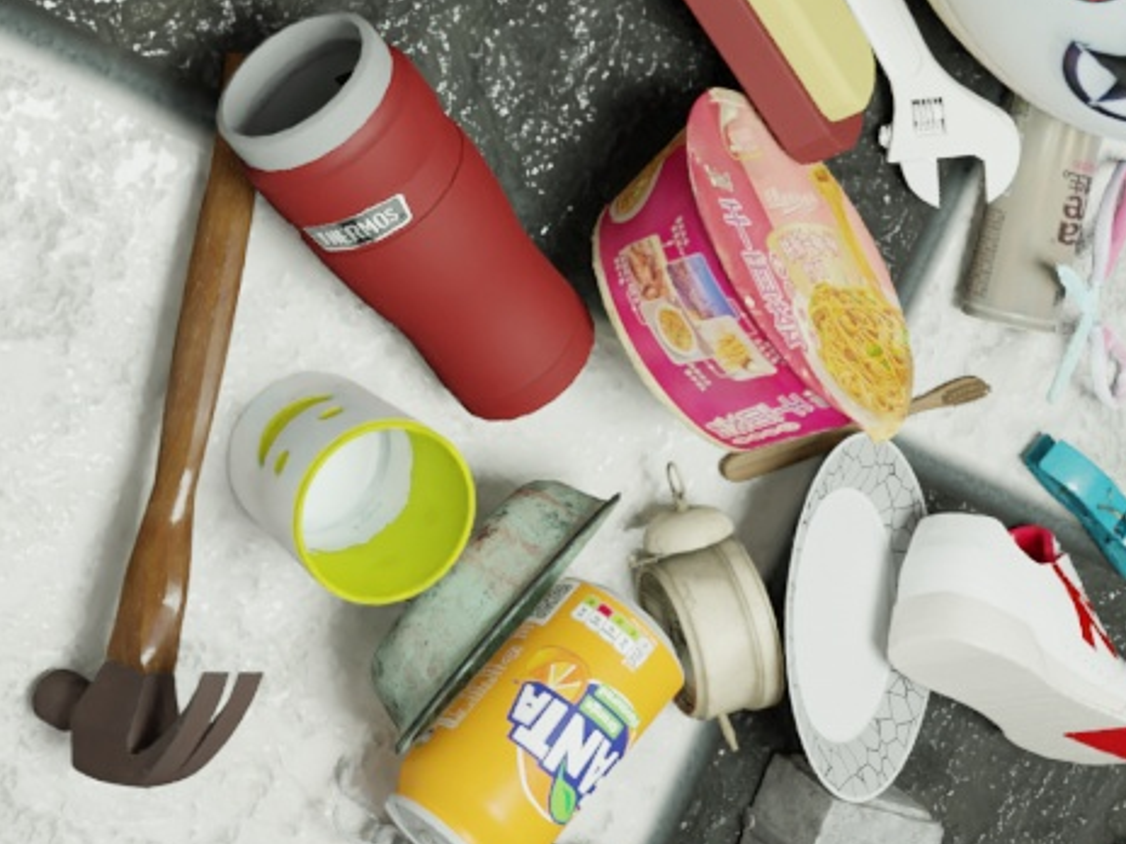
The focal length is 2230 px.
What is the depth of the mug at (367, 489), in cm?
100.2
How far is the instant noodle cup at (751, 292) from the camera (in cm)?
105.8
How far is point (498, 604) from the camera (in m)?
1.020
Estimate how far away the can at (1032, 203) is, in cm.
119.3
